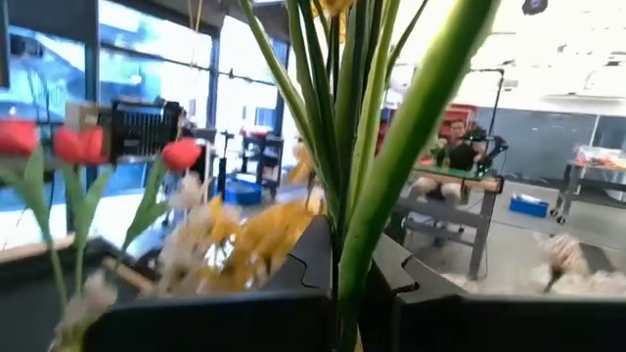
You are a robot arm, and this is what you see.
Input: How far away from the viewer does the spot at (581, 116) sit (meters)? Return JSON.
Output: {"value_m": 3.840}
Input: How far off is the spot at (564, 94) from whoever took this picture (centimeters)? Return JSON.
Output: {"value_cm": 381.7}
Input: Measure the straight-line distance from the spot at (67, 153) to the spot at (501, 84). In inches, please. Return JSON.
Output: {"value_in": 181.4}
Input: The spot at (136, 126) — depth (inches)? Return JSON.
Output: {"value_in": 84.7}
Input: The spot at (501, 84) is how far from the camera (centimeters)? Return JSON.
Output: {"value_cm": 400.4}
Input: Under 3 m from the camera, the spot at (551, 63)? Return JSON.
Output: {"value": false}
